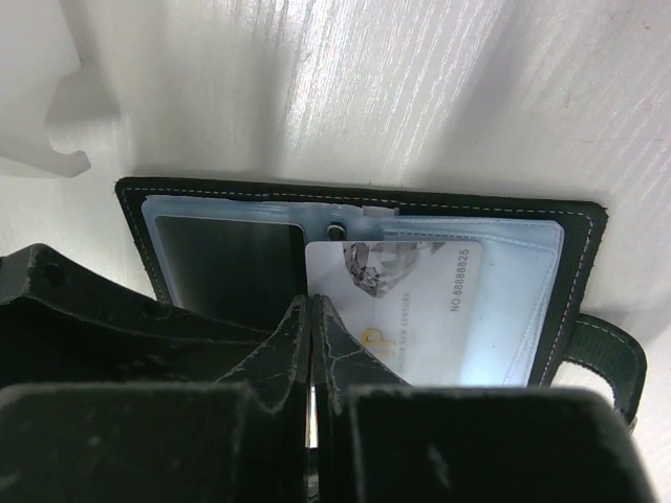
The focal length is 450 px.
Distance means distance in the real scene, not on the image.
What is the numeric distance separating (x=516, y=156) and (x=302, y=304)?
0.073 metres

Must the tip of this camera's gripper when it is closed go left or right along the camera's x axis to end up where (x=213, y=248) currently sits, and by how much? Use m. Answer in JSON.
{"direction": "left", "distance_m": 0.036}

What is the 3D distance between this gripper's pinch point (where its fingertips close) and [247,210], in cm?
3.8

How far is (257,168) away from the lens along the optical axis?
0.148 meters

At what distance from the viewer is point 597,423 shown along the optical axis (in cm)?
3.3

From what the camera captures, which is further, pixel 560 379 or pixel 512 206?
pixel 560 379

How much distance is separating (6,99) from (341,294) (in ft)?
0.361

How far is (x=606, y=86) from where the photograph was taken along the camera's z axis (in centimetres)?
11.3

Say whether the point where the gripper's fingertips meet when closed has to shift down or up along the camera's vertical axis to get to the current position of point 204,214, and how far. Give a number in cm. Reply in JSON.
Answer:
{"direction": "up", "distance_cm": 3.0}

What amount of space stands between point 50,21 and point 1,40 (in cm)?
2.2

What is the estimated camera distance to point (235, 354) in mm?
159

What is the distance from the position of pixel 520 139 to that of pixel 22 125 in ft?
0.444

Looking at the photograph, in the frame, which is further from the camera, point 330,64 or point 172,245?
point 172,245

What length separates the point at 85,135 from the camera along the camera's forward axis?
0.158 m

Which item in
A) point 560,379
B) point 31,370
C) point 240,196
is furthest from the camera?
point 560,379

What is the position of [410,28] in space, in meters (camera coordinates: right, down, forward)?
(0.019, -0.057, 0.116)

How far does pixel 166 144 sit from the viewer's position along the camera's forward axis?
0.151m

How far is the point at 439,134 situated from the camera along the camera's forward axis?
129mm

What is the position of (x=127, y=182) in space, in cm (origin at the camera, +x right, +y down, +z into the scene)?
(-7.3, -2.4, 15.6)

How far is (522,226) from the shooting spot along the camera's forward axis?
135 mm

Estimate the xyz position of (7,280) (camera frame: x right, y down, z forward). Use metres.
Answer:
(-0.090, 0.008, 0.120)

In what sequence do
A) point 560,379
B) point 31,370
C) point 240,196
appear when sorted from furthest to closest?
point 560,379
point 240,196
point 31,370

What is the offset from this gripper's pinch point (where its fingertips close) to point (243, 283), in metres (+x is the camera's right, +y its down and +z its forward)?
(-0.026, -0.006, 0.017)

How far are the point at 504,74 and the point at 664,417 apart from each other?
140 mm

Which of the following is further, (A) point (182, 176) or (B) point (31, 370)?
(A) point (182, 176)

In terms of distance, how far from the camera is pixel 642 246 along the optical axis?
0.439 feet
